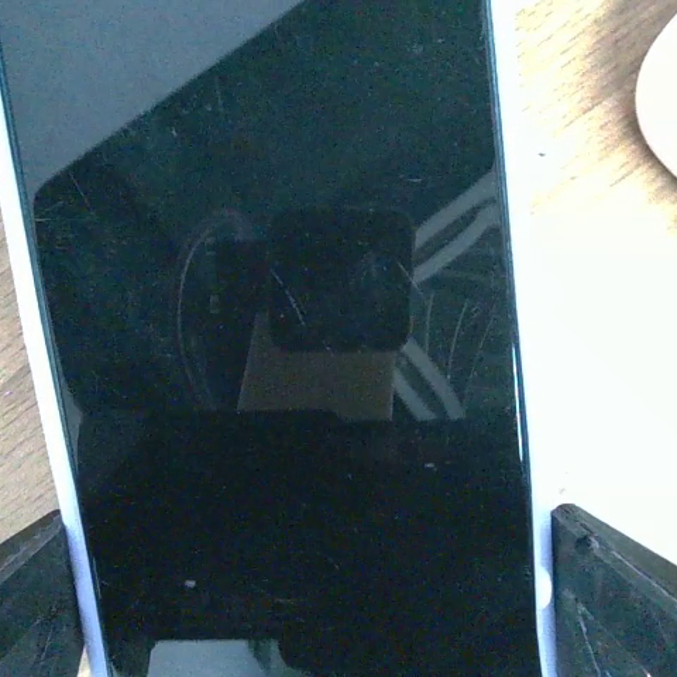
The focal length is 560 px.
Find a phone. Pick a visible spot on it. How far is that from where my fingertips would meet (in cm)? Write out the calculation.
Where the fingertips would meet: at (318, 542), depth ≈ 9.5 cm
Phone: at (254, 196), depth ≈ 7.5 cm
Forward = object depth − fingertip depth = 7.5 − 9.5 = -2.0 cm
Right of the fingertips ≈ -0.9 cm
Down from the fingertips ≈ -5.4 cm
Total distance = √(forward² + right² + down²) = √((-2.0)² + (-0.9)² + (-5.4)²) = 5.8 cm
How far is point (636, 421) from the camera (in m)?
0.096
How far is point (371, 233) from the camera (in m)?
0.076
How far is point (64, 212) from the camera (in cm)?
7.6
